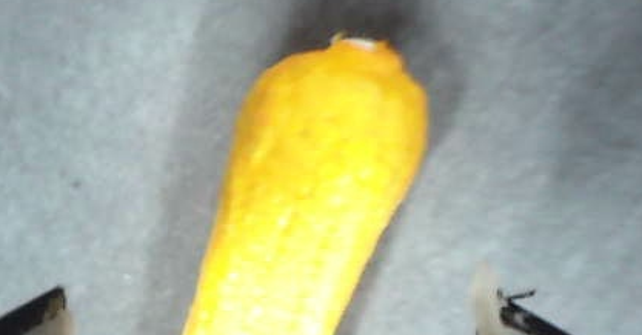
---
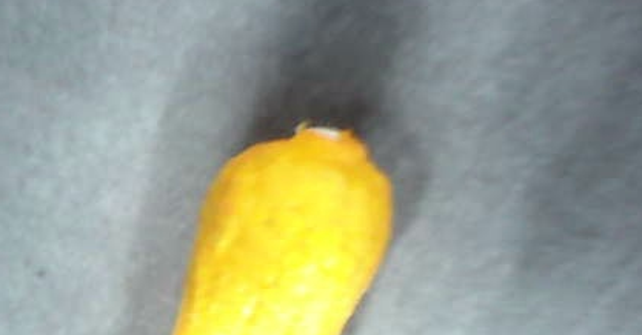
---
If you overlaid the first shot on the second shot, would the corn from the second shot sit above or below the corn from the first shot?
Below
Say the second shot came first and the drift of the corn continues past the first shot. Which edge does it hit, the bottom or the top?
The top
